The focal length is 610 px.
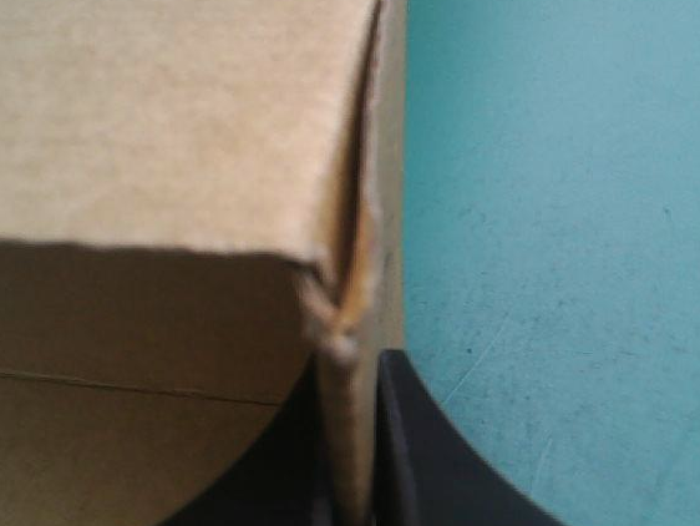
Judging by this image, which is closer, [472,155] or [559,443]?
[559,443]

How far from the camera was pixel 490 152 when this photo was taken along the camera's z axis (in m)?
0.330

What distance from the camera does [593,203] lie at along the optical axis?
1.002ft

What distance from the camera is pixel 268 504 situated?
0.233ft

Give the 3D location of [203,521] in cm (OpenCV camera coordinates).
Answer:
(-1.5, 2.7, 6.7)

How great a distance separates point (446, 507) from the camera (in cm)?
7.1

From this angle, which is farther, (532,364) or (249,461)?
(532,364)

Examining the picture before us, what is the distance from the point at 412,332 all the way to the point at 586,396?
7.8 centimetres

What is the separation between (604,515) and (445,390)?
2.99 inches

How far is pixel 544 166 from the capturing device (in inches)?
12.60

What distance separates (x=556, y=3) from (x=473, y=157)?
128mm

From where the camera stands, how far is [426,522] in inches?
2.66

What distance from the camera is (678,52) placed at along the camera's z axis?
0.341 meters

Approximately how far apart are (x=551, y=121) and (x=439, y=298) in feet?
0.398

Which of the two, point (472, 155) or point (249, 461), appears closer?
point (249, 461)

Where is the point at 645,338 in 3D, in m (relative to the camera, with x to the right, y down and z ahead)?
(0.128, 0.033, 0.271)

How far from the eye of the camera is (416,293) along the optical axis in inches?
11.76
